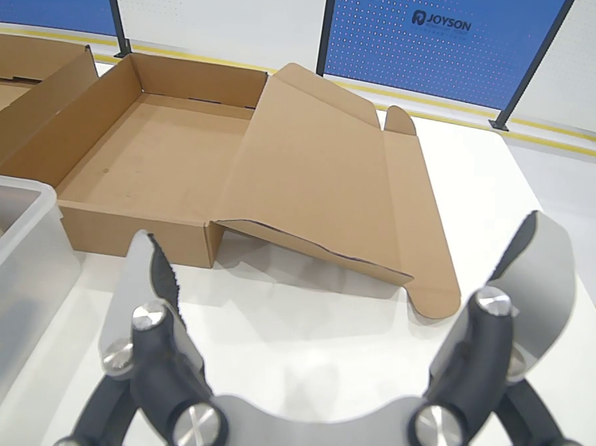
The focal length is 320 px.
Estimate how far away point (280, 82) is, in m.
0.477
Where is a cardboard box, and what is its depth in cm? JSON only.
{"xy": [167, 148], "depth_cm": 42.7}
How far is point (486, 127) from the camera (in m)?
2.339
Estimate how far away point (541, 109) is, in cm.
233.6
